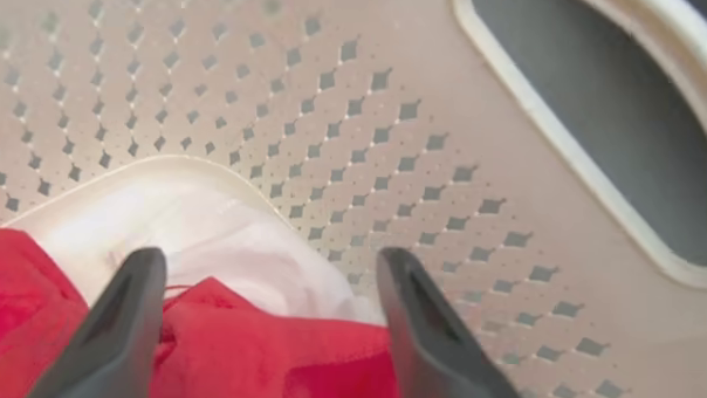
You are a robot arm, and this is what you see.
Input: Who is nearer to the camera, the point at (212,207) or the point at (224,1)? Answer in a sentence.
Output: The point at (224,1) sits closer.
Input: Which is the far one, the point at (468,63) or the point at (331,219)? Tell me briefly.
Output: The point at (331,219), by depth.
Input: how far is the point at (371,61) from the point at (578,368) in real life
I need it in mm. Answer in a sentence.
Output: I get 99 mm.
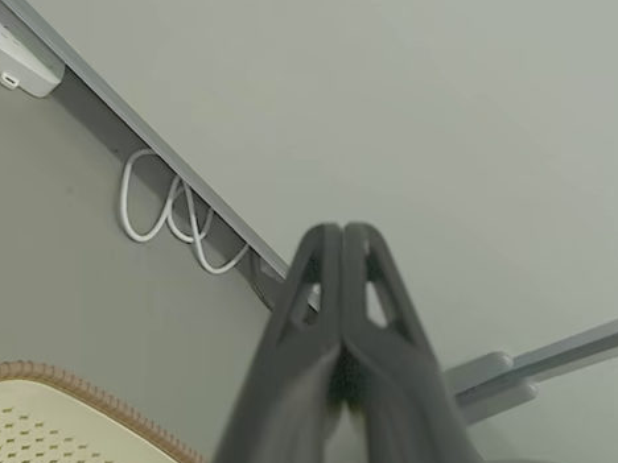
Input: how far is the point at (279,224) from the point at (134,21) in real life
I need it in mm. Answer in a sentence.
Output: I get 294 mm.
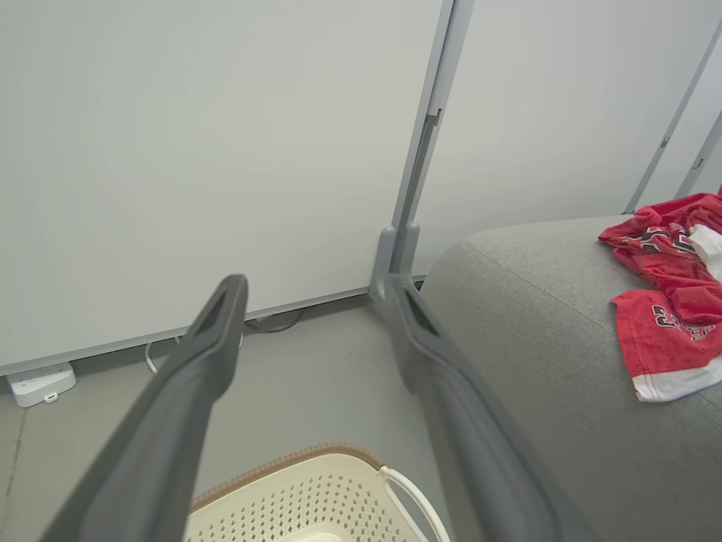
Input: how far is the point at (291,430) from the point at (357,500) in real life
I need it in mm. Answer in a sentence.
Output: I get 201 mm.
